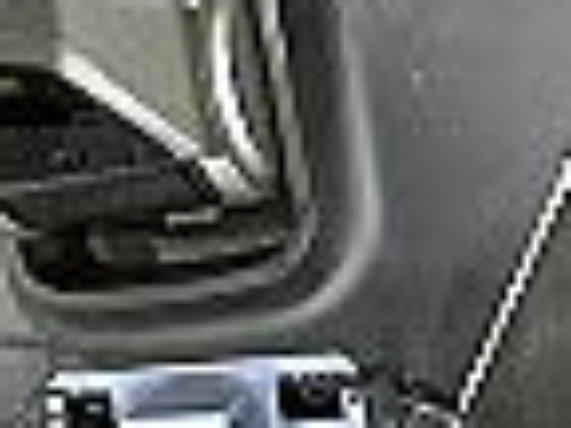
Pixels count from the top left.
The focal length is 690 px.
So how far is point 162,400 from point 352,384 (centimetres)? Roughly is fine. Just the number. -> 13
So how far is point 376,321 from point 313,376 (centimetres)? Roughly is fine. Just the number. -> 5
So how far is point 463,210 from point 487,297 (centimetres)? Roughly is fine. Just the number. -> 5
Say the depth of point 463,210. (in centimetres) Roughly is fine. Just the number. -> 38
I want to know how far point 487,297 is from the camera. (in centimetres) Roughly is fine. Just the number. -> 38
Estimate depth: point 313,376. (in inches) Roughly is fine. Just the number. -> 16
